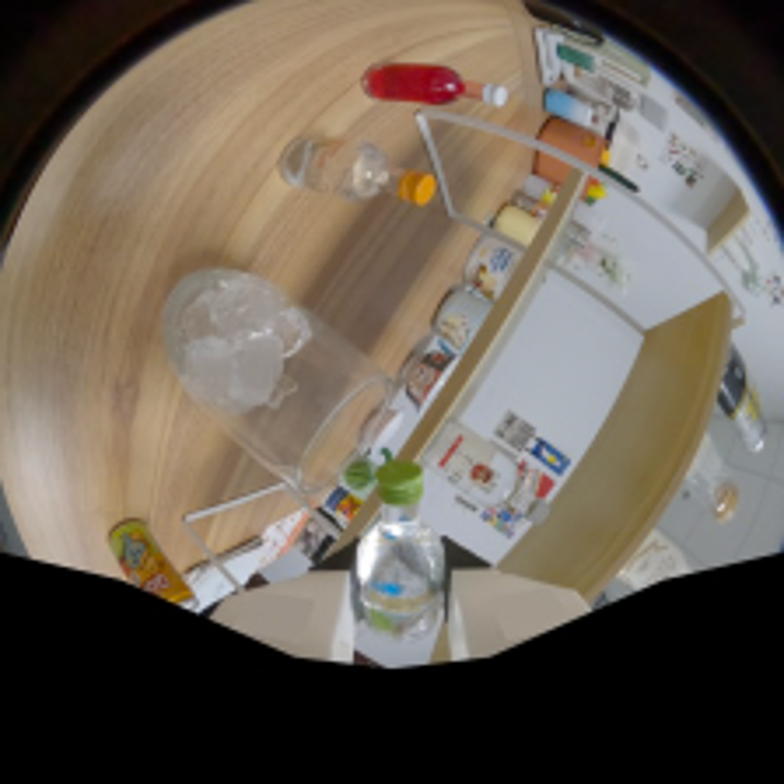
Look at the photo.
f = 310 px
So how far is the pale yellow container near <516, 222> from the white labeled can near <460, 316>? Roughly 24.6 cm in a straight line.
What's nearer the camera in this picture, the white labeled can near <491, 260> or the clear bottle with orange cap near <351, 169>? It looks like the clear bottle with orange cap is nearer.
